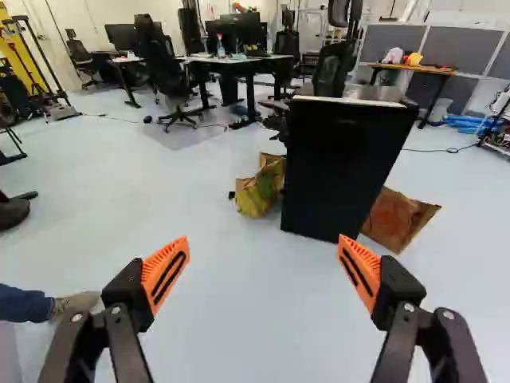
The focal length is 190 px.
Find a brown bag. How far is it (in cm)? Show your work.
Pixel: (397, 219)
Edge pixels: (385, 246), (411, 198)
Size in the image = √((411 - 385)² + (246 - 198)²) = 55 px
Physical size ≈ 31.3 cm
Distance = focal length · physical size / size in the image = 190 · 31.3 / 55 = 108.1 cm
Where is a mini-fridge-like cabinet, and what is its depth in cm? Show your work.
Pixel: (343, 167)
Edge pixels: (286, 166), (388, 174)
Size in the image = √((388 - 286)² + (174 - 166)²) = 102 px
Physical size ≈ 44.8 cm
Distance = focal length · physical size / size in the image = 190 · 44.8 / 102 = 83.5 cm
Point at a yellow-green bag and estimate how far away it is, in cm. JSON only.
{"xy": [259, 191], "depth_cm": 132.2}
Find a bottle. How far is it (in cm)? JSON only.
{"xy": [220, 48], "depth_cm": 206.0}
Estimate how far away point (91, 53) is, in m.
4.20
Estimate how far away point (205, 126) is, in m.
2.71
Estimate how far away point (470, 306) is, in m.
0.89
